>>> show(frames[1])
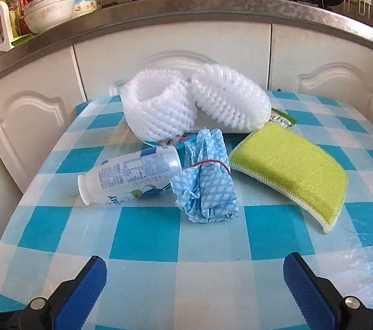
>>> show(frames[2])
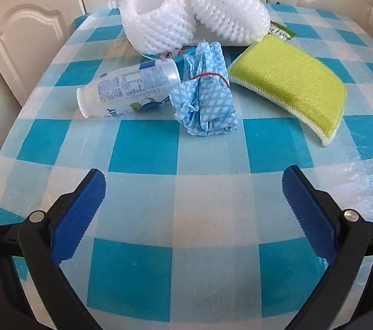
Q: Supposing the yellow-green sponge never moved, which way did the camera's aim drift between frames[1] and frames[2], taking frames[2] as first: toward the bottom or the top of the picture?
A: the top
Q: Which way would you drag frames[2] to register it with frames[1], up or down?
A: down
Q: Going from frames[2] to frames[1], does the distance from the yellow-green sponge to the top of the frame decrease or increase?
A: increase
